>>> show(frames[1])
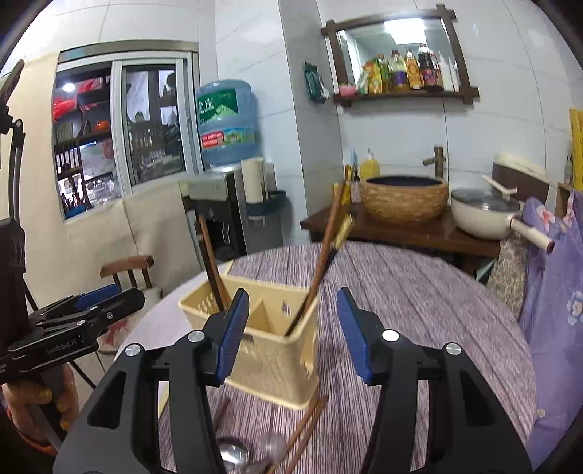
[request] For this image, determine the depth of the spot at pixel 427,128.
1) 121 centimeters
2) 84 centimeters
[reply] 2
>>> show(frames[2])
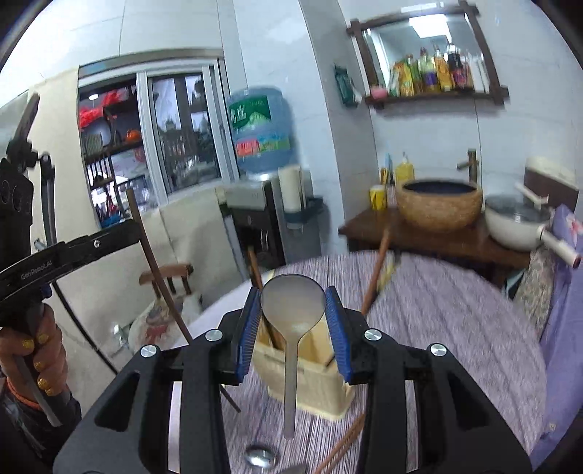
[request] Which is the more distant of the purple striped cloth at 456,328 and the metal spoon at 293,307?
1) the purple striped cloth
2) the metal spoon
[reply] 1
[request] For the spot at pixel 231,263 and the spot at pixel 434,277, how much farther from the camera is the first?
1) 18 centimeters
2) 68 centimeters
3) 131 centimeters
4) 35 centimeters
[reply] 2
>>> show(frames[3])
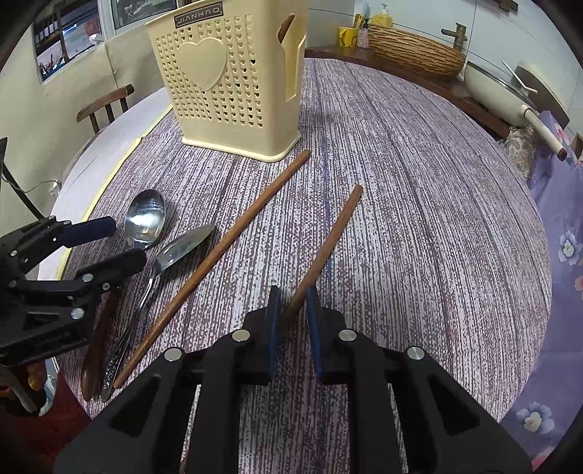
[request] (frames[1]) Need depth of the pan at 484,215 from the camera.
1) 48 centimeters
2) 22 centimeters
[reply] 1
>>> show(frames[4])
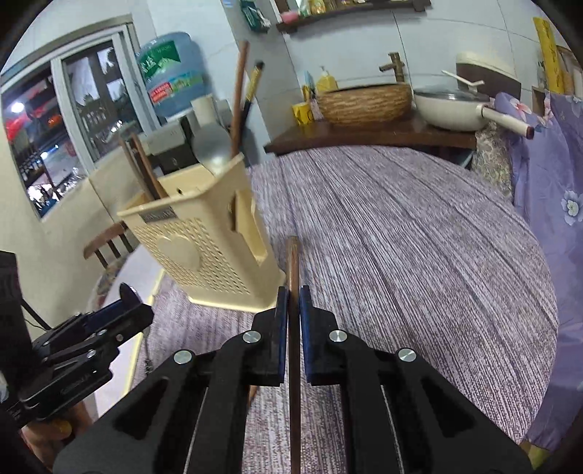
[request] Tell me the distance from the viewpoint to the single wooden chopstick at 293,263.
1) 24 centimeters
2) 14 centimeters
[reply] 2
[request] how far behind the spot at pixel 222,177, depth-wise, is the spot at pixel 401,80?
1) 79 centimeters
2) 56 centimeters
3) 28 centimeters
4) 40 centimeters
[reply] 2
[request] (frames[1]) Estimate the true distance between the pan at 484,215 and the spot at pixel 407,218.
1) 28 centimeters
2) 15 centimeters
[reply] 1
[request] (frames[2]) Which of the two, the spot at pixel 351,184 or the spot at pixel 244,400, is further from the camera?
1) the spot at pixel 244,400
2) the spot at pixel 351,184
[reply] 2
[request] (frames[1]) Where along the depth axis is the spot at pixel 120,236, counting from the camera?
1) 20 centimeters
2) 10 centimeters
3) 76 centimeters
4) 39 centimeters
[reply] 3
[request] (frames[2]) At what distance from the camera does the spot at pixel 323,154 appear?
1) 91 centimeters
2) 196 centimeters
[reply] 1
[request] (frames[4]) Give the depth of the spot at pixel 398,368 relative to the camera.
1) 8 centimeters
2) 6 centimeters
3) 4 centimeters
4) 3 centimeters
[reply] 2
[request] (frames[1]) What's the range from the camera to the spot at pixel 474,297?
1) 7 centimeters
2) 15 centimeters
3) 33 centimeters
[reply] 3
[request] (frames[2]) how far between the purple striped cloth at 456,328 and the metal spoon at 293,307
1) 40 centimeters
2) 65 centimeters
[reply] 1
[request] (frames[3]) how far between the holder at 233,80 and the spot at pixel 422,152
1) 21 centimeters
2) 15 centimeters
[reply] 1
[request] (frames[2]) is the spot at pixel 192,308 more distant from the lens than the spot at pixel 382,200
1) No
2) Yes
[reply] 1
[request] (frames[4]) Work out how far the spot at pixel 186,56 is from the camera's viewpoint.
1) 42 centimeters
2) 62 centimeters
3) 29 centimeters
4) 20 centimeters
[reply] 2
